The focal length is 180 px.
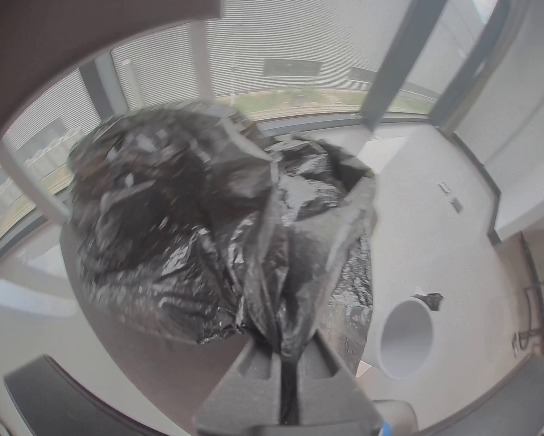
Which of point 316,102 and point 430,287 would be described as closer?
point 430,287

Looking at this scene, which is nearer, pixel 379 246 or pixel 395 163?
pixel 379 246

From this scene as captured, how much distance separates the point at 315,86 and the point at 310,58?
0.575 feet

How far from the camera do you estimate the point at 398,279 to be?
642 millimetres

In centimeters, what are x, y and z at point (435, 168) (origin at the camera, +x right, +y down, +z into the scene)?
(137.2, -41.7, 110.5)

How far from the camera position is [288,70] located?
690 mm

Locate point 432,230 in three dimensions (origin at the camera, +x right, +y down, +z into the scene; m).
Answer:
(0.923, 0.072, 0.793)

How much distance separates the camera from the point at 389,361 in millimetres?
388

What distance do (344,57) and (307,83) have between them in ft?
0.888

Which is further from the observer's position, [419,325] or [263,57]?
[263,57]

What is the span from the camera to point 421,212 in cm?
84.3

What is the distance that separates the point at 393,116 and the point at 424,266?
1334 mm

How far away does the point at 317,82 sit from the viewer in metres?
0.809

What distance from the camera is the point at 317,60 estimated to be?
0.683 m

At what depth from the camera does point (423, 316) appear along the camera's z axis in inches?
14.81

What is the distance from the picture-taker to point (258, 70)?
2.105 feet

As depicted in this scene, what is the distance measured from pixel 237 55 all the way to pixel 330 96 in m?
0.629

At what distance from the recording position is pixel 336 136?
1.032 meters

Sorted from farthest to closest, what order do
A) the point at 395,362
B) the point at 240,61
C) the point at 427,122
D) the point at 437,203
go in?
the point at 427,122
the point at 437,203
the point at 240,61
the point at 395,362

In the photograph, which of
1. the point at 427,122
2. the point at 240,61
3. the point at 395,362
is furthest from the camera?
the point at 427,122

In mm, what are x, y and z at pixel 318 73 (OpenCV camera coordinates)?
(233, -764, 753)

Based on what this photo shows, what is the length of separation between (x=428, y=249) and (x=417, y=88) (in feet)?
4.844

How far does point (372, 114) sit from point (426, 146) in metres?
0.763
